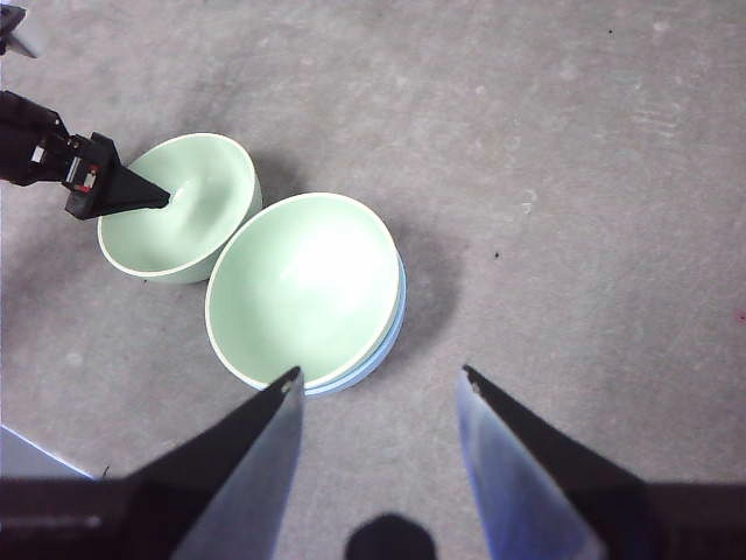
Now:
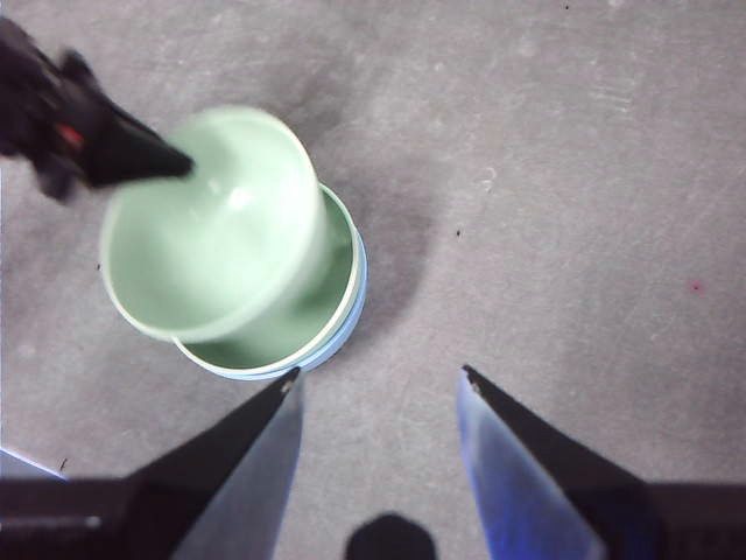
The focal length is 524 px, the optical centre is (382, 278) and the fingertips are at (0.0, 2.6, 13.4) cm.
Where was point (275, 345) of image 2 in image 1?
[318, 363]
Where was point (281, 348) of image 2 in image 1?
[323, 366]
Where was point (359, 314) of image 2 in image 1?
[397, 335]
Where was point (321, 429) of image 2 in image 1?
[356, 448]
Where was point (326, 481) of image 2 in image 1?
[361, 500]
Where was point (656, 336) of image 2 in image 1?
[701, 366]
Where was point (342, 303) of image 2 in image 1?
[381, 323]
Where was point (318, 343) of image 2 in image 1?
[357, 362]
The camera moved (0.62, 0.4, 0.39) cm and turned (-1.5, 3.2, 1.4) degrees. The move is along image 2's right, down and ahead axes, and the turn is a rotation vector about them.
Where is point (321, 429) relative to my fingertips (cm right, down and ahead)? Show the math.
In image 1: (356, 448)
Lens distortion: small
Without the rotation = (356, 448) rotated by (1.5, -3.2, -1.4) degrees = (331, 435)
Parallax in x = 331 - 321 = 10 px
Pixels from centre = 331 - 382 = -51 px
Depth = (focal length * move right - pixels from centre * move ahead) / parallax = (524 * 0.62 - (-51) * 0.39) / 10 = (324.88 - (-19.89)) / 10 = 344.77 / 10 = 34.5 cm
Right of the camera = (x - centre x) * depth / focal length = (321 - 382) * 34.5 / 524 = -4.0 cm
Down from the camera = (y - centre y) * depth / focal length = (429 - 278) * 34.5 / 524 = 9.9 cm
From the fingertips = (right, down, depth) - fingertips = (-4.0, 9.9, 34.5) - (0.0, 2.6, 13.4) = (-4.0, 7.3, 21.1) cm
Between the fingers? no
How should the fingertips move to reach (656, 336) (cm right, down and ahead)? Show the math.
In image 1: (701, 366)
Lens distortion: small
Without the rotation = (701, 366) rotated by (1.5, -3.2, -1.4) degrees = (663, 342)
Parallax in x = 663 - 656 = 7 px, too small to triangulate
Depth ≈ 33.3 cm
Right of the camera = (x - centre x) * depth / focal length = (656 - 382) * 33.3 / 524 = 17.4 cm
Down from the camera = (y - centre y) * depth / focal length = (336 - 278) * 33.3 / 524 = 3.7 cm
From the fingertips = (right, down, depth) - fingertips = (17.4, 3.7, 33.3) - (0.0, 2.6, 13.4) = (17.4, 1.1, 19.9) cm
Between the fingers? no
